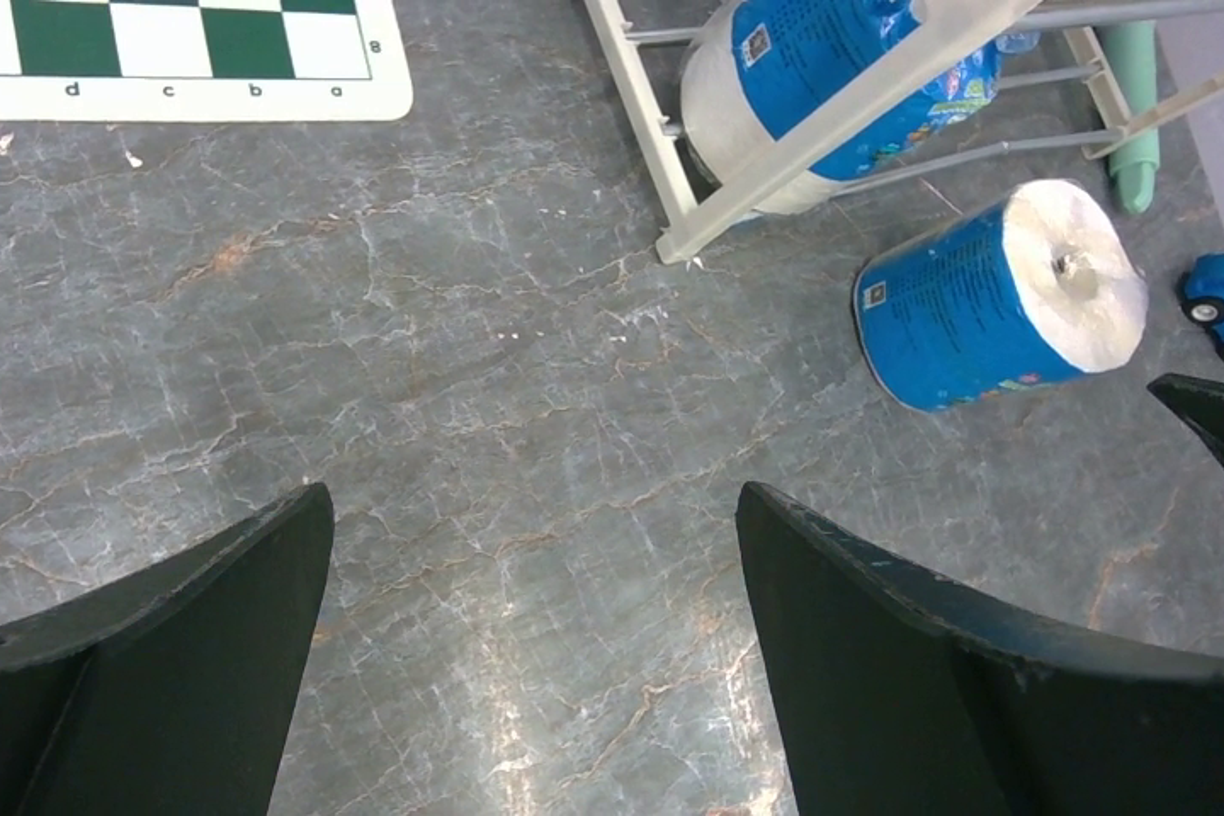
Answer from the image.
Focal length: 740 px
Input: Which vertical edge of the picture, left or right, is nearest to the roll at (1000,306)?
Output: right
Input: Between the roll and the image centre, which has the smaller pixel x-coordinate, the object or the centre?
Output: the centre
